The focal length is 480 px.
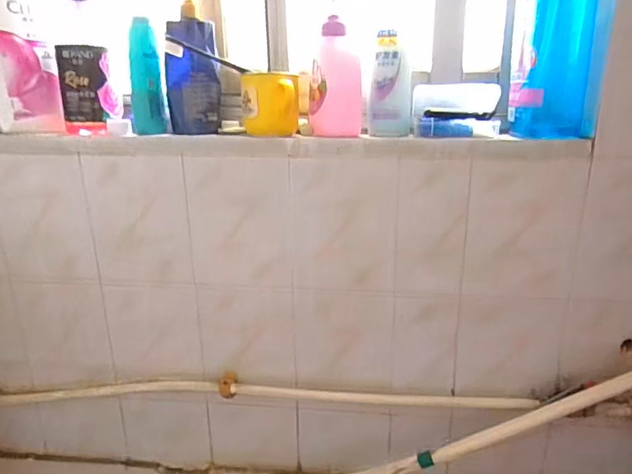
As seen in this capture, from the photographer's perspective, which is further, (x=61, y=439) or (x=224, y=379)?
(x=61, y=439)

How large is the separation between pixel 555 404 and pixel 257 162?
541 mm

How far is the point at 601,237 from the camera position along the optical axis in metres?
0.62

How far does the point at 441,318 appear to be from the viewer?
0.69 m

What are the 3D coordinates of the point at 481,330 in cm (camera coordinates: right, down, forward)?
(24.3, 13.7, 69.0)

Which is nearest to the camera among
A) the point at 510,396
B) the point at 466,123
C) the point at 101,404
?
the point at 466,123

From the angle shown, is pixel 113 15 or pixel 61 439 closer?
pixel 113 15

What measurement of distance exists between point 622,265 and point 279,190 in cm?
47.7

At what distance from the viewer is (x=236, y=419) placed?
2.609 feet

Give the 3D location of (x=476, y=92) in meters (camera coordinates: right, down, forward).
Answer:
(0.223, -0.201, 0.653)

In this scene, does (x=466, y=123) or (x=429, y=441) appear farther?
(x=429, y=441)

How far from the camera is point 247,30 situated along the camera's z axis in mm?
723

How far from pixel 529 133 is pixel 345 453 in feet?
1.86

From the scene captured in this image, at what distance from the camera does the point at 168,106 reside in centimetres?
71.3

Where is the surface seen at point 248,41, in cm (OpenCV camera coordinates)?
(-10.0, -29.5, 72.8)

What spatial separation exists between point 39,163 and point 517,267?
68.9 cm

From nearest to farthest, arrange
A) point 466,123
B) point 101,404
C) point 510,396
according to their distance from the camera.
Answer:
1. point 466,123
2. point 510,396
3. point 101,404

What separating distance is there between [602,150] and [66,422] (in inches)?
36.83

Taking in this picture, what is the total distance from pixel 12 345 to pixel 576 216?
884mm

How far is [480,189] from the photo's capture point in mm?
625

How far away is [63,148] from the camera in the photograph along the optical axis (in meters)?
0.69

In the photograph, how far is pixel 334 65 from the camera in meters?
0.66

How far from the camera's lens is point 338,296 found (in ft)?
2.32
